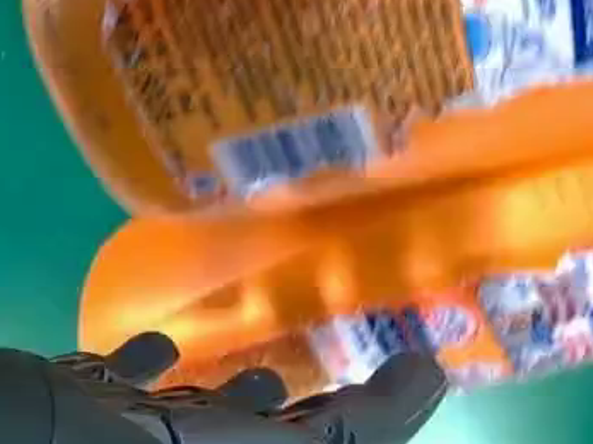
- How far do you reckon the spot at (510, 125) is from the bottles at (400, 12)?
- Somewhere around 34 mm.
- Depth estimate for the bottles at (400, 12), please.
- Looks like 137 mm.
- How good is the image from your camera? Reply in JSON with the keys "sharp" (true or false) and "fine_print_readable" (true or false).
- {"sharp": false, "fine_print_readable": false}
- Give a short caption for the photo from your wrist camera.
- Orange labelled containers near a robot's fingers
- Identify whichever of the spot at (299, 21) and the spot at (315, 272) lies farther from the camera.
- The spot at (315, 272) sits farther back.
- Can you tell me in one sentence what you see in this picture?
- Orange plastic containers that look like bottles, with printed labels and a barcode, lie close to the camera on a green surface, with my dark gripper fingers along the bottom edge.
